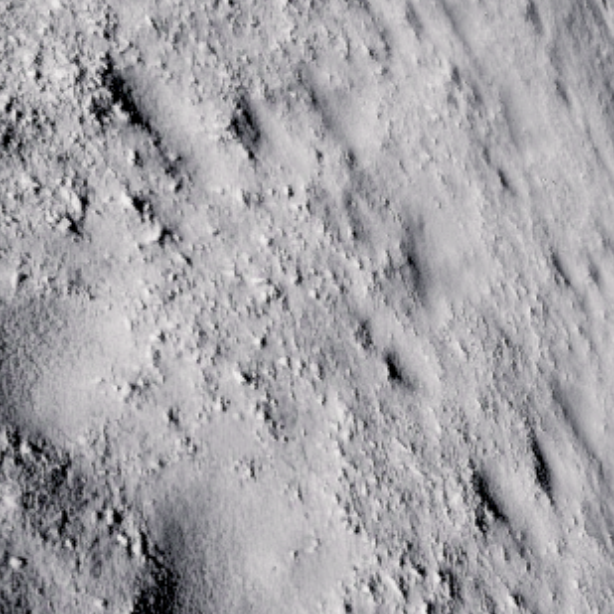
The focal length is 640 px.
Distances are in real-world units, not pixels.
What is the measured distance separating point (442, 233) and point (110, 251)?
149 inches

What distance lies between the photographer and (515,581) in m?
4.87

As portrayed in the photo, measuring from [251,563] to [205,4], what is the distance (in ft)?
15.3

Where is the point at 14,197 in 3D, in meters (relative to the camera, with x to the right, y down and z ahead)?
(-1.62, -0.57, 3.84)

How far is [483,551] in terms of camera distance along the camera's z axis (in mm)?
4812

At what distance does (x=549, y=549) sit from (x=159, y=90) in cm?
496

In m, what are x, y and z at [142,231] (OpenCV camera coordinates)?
(-1.03, -0.44, 4.27)

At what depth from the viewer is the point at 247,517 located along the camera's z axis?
3.67m

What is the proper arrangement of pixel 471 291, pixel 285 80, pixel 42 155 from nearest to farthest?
pixel 42 155 → pixel 285 80 → pixel 471 291

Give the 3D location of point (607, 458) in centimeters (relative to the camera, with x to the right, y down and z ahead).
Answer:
(347, 175, 693)

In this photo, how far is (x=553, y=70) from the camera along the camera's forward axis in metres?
11.6

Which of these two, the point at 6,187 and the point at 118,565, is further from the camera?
the point at 6,187

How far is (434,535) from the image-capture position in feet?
14.9

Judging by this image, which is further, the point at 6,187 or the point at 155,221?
the point at 155,221

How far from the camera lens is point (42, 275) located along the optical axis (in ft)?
12.1

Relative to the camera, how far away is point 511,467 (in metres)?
5.60

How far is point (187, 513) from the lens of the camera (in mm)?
3466

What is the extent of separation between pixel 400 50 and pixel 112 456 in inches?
247

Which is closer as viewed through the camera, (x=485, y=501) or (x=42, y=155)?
(x=42, y=155)

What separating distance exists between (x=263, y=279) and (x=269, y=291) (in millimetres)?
98

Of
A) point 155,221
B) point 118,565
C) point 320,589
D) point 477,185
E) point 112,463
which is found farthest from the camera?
point 477,185

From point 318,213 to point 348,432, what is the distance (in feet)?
6.46

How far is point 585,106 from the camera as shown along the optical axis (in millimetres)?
12049
